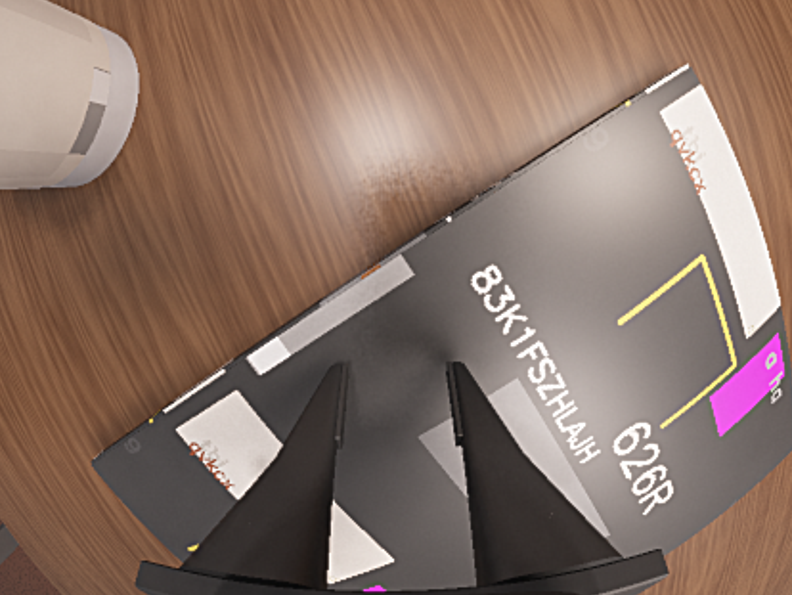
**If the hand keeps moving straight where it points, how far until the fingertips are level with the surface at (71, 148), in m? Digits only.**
0.018

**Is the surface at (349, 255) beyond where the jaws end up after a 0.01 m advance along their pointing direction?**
Yes.

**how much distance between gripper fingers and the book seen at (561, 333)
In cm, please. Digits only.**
4.5

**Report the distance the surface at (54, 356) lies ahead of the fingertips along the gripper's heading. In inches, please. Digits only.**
0.5

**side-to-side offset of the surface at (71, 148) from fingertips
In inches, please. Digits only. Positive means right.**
-3.4

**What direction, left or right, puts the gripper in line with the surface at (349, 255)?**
left

